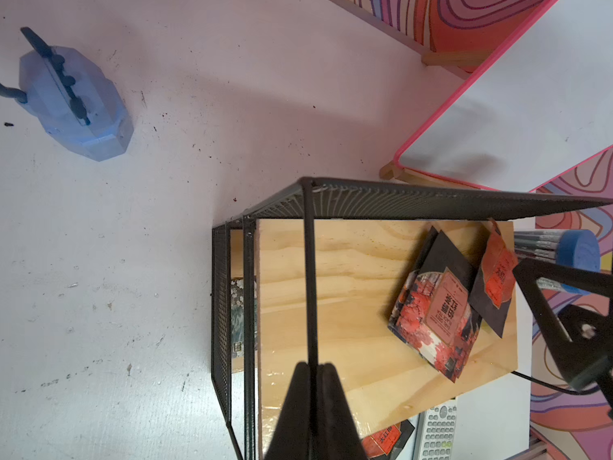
Need depth of the spot at (198, 357) from the camera.
Answer: Approximately 30.5 centimeters.
Which would the camera see as farther away: the spot at (230, 170) or the spot at (410, 311)?
Answer: It would be the spot at (230, 170).
Which of the spot at (216, 421) and the spot at (361, 90) is at the front, depth-wise?
Answer: It's the spot at (216, 421).
